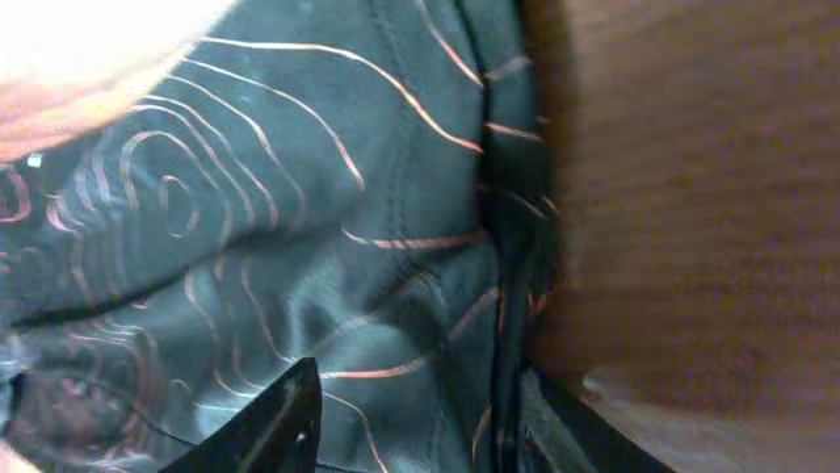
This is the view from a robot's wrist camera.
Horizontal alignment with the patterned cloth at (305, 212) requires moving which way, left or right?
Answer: Left, no doubt.
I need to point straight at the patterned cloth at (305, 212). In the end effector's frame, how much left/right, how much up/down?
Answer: You'd move 3.3 centimetres to the left and 2.5 centimetres up.
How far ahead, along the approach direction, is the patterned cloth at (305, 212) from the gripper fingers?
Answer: 4.6 centimetres from the fingertips.
